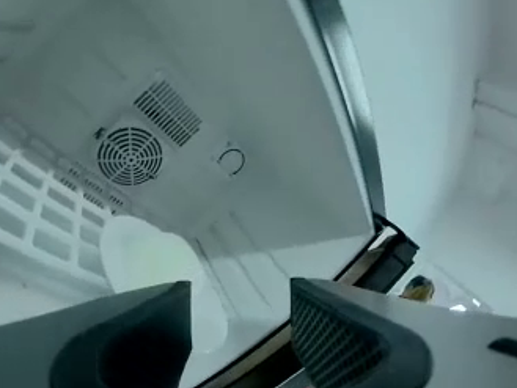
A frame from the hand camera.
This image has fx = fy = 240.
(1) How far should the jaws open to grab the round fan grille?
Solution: about 80 mm
